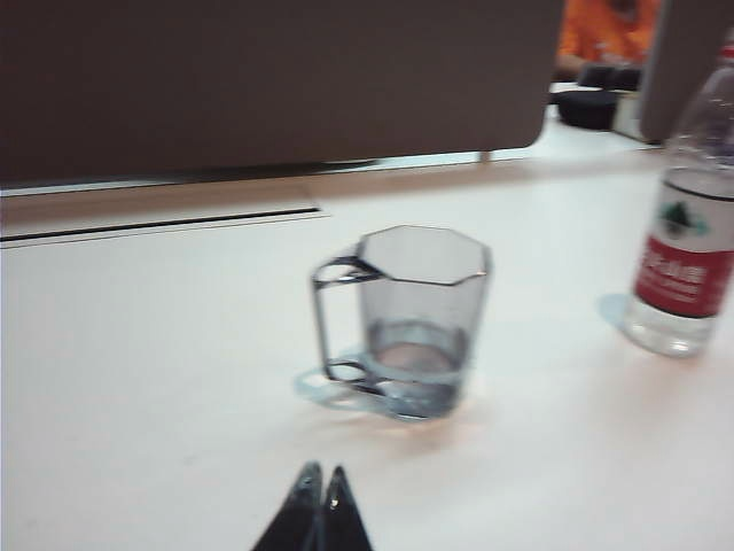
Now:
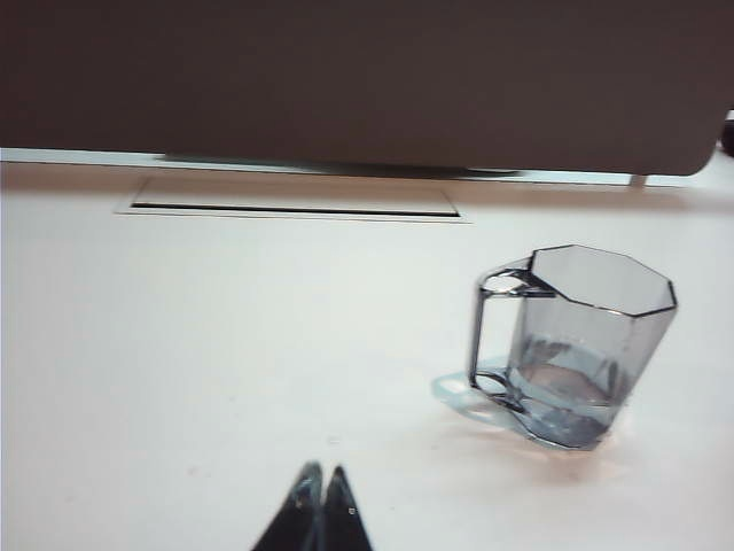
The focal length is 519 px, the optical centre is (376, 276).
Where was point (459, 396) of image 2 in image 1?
[321, 389]
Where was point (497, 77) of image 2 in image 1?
[336, 70]
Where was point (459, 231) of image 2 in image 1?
[319, 225]
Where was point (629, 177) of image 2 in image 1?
[475, 154]
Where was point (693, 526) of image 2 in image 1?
[540, 467]
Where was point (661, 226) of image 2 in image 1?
[506, 197]
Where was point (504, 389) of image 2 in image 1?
[362, 374]
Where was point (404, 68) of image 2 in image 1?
[240, 67]
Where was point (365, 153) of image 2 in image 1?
[215, 158]
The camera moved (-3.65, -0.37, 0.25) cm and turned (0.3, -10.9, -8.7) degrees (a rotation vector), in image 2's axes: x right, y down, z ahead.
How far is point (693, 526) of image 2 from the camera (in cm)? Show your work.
In image 1: (540, 467)
Lens distortion: small
Corrected for the turn = (540, 467) rotated by (-0.3, 10.9, 8.7) degrees = (622, 517)
Disparity in x = 622 - 693 = -71 px
Pixels from centre = 622 - 376 = 246 px
Depth = (focal length * move right - pixels from centre * move ahead) / disparity = (519 * (-3.65) - 246 * 0.25) / (-71) = (-1894.35 - 61.5) / (-71) = -1955.85 / (-71) = 27.5 cm
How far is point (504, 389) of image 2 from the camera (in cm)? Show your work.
In image 1: (362, 374)
Lens distortion: small
Corrected for the turn = (362, 374) rotated by (-0.3, 10.9, 8.7) degrees = (446, 382)
Disparity in x = 446 - 504 = -58 px
Pixels from centre = 446 - 376 = 70 px
Depth = (focal length * move right - pixels from centre * move ahead) / disparity = (519 * (-3.65) - 70 * 0.25) / (-58) = (-1894.35 - 17.5) / (-58) = -1911.85 / (-58) = 33.0 cm
